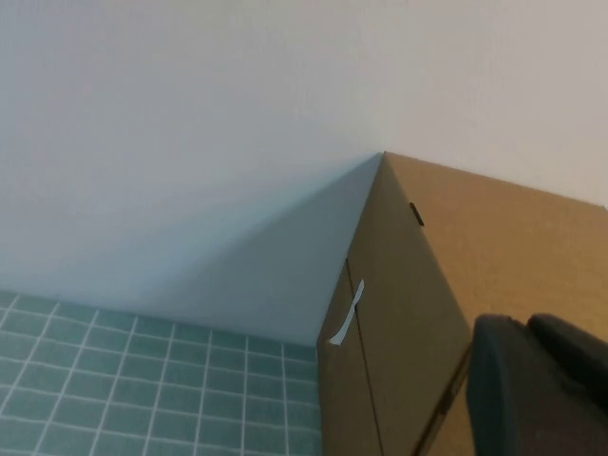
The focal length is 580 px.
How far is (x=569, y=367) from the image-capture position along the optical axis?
0.094 meters

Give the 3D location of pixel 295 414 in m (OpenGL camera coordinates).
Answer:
(-0.011, -0.202, -0.645)

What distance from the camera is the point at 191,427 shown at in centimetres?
59.3

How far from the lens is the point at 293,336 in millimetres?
738

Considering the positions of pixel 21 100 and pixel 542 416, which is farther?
pixel 21 100

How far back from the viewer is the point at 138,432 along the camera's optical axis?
572 mm

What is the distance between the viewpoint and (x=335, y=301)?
690mm

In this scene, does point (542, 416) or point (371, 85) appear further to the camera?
point (371, 85)

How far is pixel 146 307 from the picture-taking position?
27.97 inches

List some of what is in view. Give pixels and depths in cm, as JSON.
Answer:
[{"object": "pale wall", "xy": [190, 114], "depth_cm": 58.1}]

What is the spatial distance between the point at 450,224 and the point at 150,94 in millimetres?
314

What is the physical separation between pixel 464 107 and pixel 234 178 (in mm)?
248

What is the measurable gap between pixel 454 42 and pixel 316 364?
41.0cm

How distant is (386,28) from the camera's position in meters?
0.540

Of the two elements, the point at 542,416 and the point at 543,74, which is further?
the point at 543,74

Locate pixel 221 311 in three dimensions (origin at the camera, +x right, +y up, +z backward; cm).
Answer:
(-10.4, -9.6, -71.5)

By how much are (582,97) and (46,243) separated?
23.36 inches

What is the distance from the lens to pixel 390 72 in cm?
56.2
